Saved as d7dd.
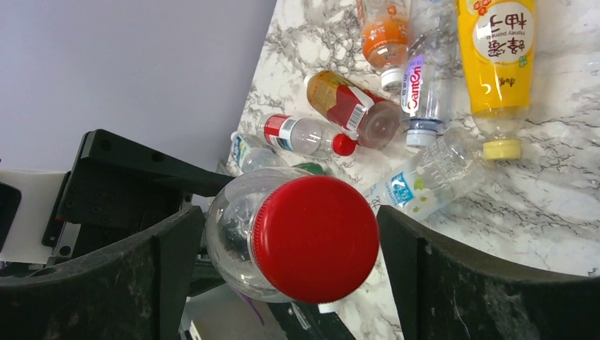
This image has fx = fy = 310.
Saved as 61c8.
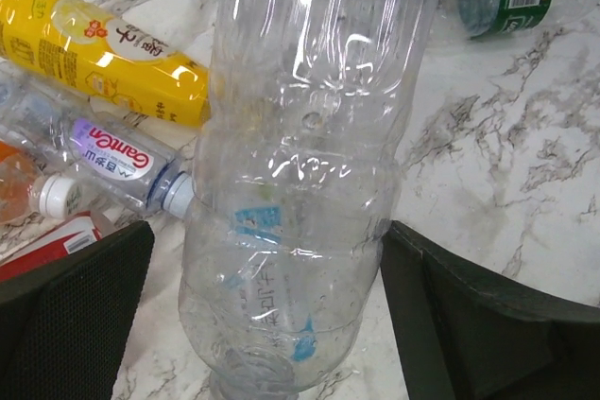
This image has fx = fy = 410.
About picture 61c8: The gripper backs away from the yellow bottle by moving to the right.
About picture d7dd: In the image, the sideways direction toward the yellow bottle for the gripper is right.
